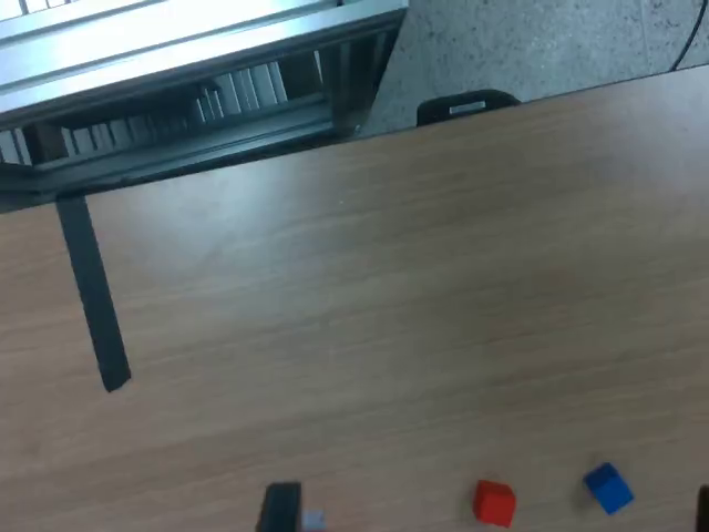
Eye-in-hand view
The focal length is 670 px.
### From the camera, how far is the spot at pixel <607, 345>?
roughly 56.0 cm

### distance camera the spot at pixel <400, 74>
roughly 123.1 cm

### Estimate the camera's range to the spot at pixel <559, 484>.
roughly 57.0 cm

